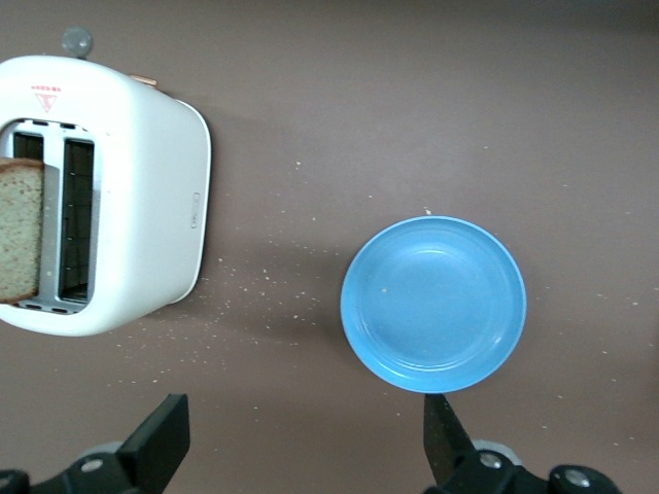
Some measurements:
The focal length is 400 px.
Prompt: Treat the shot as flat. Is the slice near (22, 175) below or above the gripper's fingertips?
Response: The slice near (22, 175) appears above the gripper's fingertips in the shot.

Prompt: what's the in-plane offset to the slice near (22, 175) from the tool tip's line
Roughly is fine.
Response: Roughly 22 cm left and 11 cm up.

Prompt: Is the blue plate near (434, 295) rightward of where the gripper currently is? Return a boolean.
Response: True

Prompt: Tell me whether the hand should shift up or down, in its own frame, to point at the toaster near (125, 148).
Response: Move the gripper up.

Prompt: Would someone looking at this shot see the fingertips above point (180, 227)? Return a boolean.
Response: False.

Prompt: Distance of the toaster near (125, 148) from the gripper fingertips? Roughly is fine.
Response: 25 cm, roughly.

